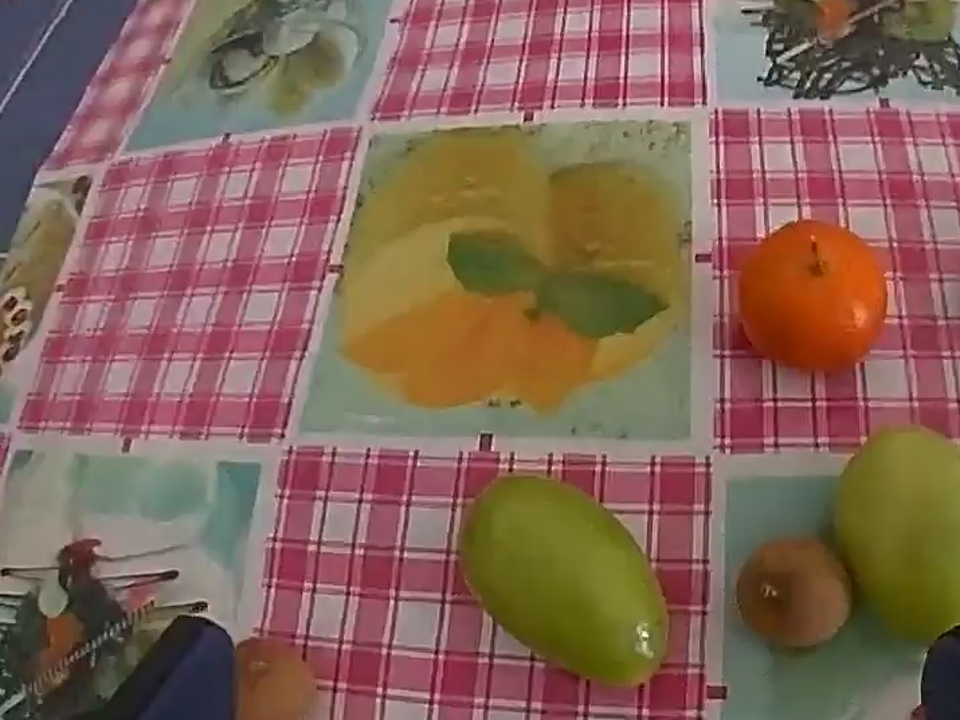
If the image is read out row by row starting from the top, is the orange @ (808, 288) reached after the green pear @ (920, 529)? no
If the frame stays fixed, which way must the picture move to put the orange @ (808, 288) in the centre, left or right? left
